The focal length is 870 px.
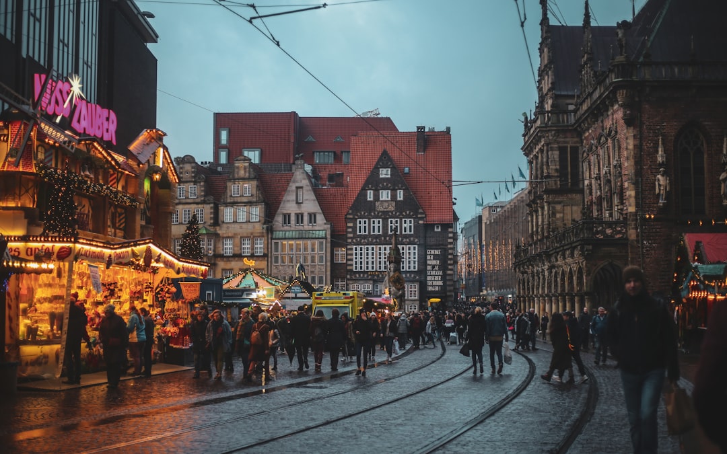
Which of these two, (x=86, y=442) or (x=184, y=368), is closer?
(x=86, y=442)

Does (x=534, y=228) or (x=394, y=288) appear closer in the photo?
(x=394, y=288)

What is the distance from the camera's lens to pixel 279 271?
235 ft

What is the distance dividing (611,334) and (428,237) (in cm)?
6684

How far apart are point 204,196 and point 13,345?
54000 millimetres

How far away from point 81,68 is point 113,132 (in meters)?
5.25

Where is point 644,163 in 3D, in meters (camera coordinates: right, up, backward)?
(14.07, 3.17, -43.66)

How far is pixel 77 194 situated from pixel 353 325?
9.49 m

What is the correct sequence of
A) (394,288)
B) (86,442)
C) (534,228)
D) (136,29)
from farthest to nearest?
1. (534,228)
2. (394,288)
3. (136,29)
4. (86,442)

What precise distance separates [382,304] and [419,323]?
693 cm

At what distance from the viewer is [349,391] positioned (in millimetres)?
17016

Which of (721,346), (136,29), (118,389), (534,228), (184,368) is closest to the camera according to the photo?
(721,346)

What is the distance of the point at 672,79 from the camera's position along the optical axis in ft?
142

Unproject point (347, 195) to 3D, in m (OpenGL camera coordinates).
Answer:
(-1.38, 2.76, -76.06)

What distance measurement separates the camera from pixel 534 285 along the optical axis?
6241 cm

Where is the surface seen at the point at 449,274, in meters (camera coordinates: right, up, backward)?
(7.45, -4.06, -75.12)

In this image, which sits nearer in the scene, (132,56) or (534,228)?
(132,56)

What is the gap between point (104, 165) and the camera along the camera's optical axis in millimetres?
27781

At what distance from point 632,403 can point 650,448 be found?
1.31 feet

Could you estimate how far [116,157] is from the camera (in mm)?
28516

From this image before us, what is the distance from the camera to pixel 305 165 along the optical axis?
7756 centimetres

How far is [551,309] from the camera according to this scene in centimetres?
5644

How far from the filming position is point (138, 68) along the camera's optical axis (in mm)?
37625
